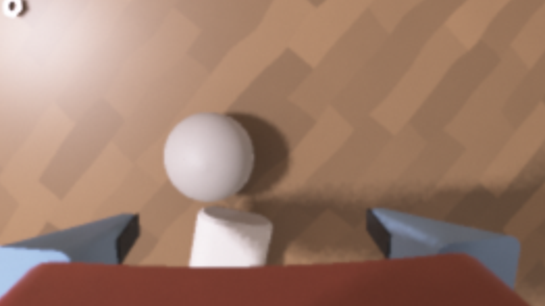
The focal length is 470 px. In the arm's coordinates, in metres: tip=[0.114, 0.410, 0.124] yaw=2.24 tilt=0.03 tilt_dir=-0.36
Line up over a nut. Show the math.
Nut: at (9, 7)
Spot straight below the gripper: (255, 179)
Error right in the image ≈ -0.127 m
Error up in the image ≈ 0.090 m
Image right, in the arm's axes = (cos(yaw), sin(yaw)) = (cos(2.24), sin(2.24)) = (-0.620, 0.784)
Image up, in the arm's axes = (-sin(yaw), cos(yaw)) = (-0.784, -0.620)
Move = error right × image right + error up × image up = -0.127 × (-0.620, 0.784) + 0.090 × (-0.784, -0.620) = (0.008, -0.155) m
Goal = tip + move = (0.114, 0.410) + (0.008, -0.155) = (0.122, 0.255) m
Length of the move = √(0.008² + (-0.155)²) = 0.155 m
Lined up already (within 0.02 m)? 0.155 ≥ 0.02, so no
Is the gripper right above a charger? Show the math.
Charger: at (229, 238)
Spot straight below the gripper: (255, 179)
Error right in the image ≈ -0.011 m
Error up in the image ≈ -0.022 m
Image right, in the arm's axes = (cos(yaw), sin(yaw)) = (cos(2.24), sin(2.24)) = (-0.620, 0.784)
Image up, in the arm's axes = (-sin(yaw), cos(yaw)) = (-0.784, -0.620)
Move = error right × image right + error up × image up = -0.011 × (-0.620, 0.784) + (-0.022) × (-0.784, -0.620) = (0.024, 0.005) m
Goal = tip + move = (0.114, 0.410) + (0.024, 0.005) = (0.138, 0.415) m
Length of the move = √(0.024² + 0.005²) = 0.025 m
Lined up (within 0.02 m)? 0.025 ≥ 0.02, so no
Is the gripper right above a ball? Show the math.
Ball: at (209, 157)
Spot straight below the gripper: (255, 179)
Error right in the image ≈ -0.017 m
Error up in the image ≈ 0.020 m
Image right, in the arm's axes = (cos(yaw), sin(yaw)) = (cos(2.24), sin(2.24)) = (-0.620, 0.784)
Image up, in the arm's axes = (-sin(yaw), cos(yaw)) = (-0.784, -0.620)
Move = error right × image right + error up × image up = -0.017 × (-0.620, 0.784) + 0.020 × (-0.784, -0.620) = (-0.005, -0.026) m
Goal = tip + move = (0.114, 0.410) + (-0.005, -0.026) = (0.109, 0.384) m
Length of the move = √((-0.005)² + (-0.026)²) = 0.026 m
Lined up (within 0.02 m)? 0.026 ≥ 0.02, so no
